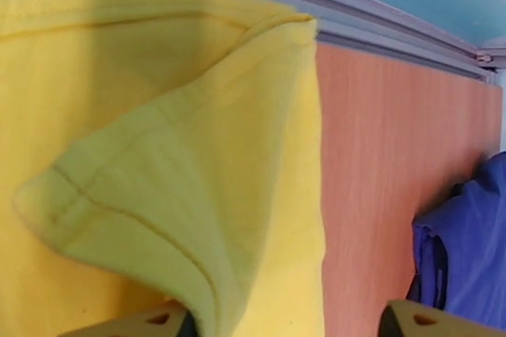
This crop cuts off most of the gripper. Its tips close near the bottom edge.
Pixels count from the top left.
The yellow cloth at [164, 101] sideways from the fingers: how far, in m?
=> Left: 0.064 m.
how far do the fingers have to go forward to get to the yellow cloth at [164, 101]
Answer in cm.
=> 11.0 cm.
